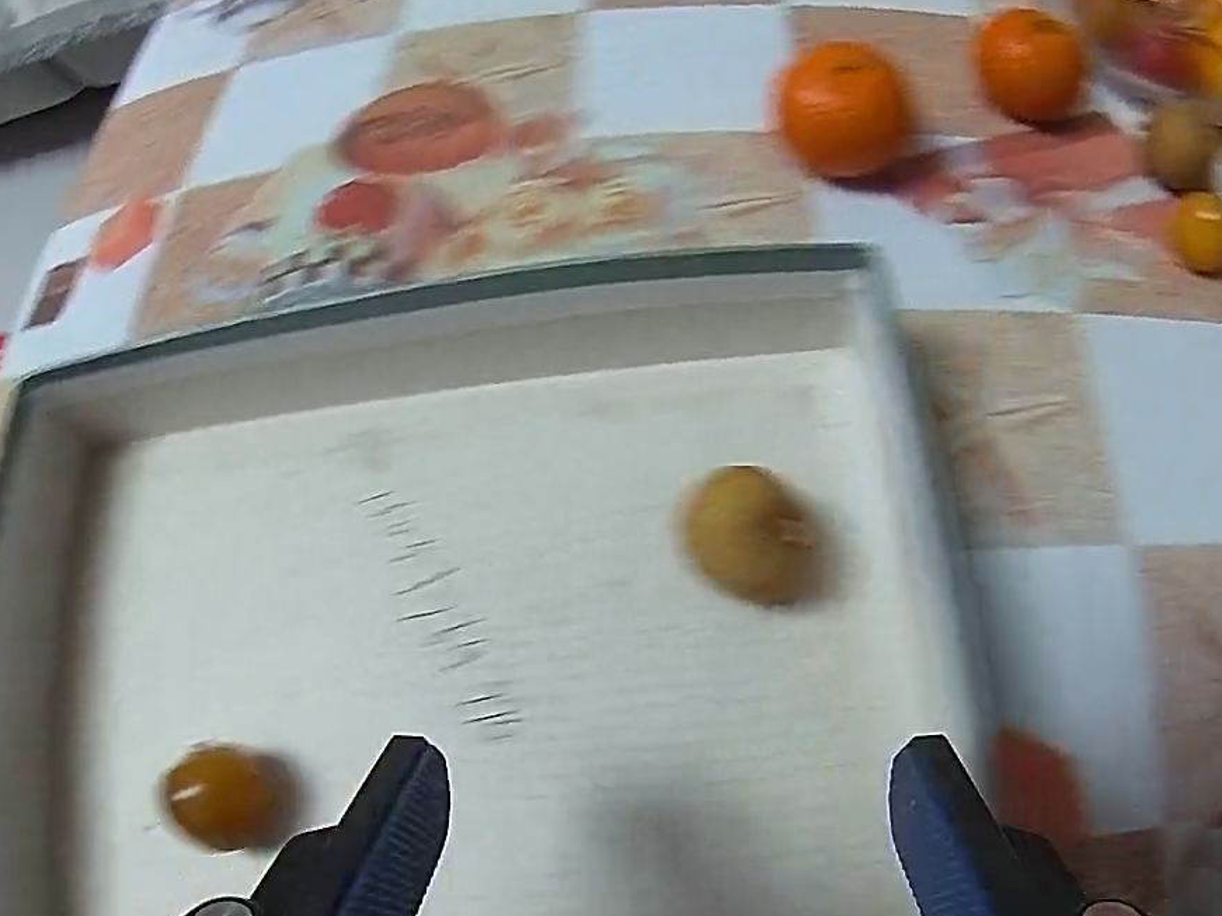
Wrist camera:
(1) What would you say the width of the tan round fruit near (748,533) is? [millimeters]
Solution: 23 millimeters
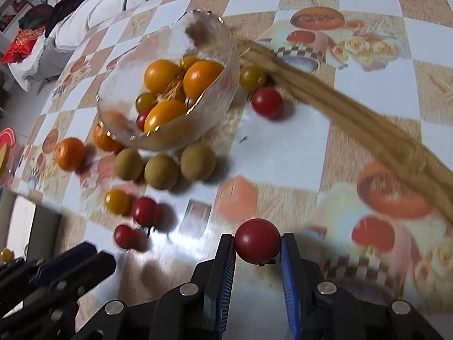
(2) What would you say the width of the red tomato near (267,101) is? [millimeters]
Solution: 23 millimeters
